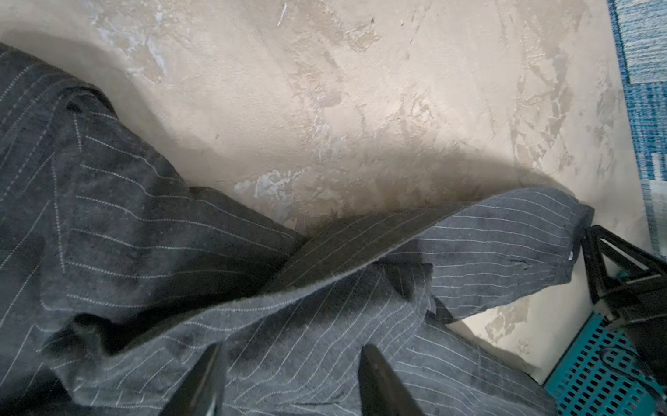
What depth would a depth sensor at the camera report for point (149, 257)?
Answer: About 11.8cm
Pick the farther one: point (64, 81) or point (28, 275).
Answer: Point (28, 275)
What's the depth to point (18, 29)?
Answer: About 10.4cm
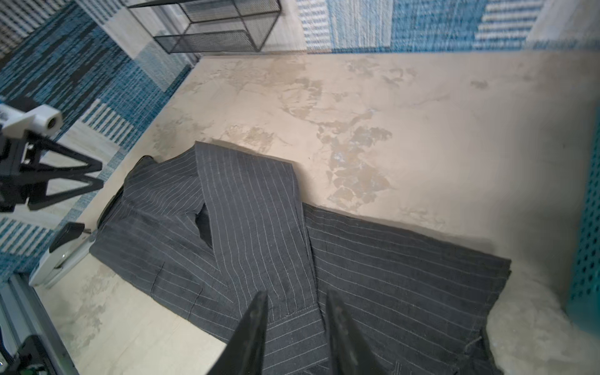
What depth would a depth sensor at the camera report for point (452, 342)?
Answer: About 19.4cm
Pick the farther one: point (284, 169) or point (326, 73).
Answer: Point (326, 73)
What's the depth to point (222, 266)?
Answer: About 30.7cm
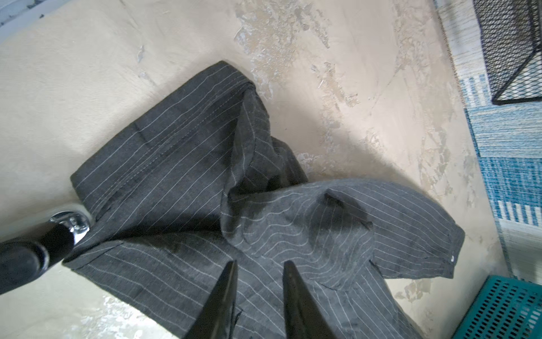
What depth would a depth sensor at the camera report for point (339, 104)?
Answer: About 26.2cm
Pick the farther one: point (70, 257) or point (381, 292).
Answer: Point (381, 292)
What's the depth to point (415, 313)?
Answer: About 38.3cm
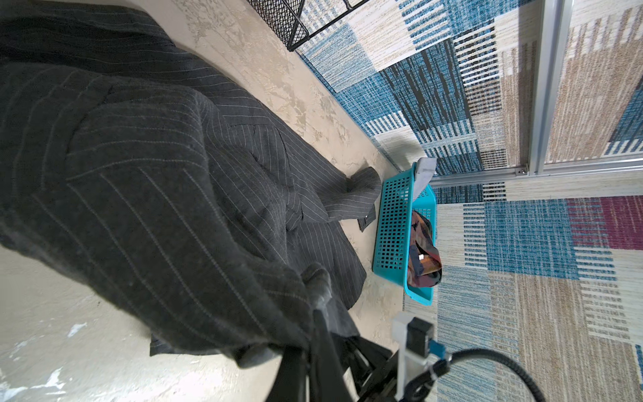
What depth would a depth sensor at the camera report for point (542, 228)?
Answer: About 65.8cm
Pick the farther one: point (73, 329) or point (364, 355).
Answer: Point (364, 355)
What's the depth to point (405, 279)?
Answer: About 53.7cm
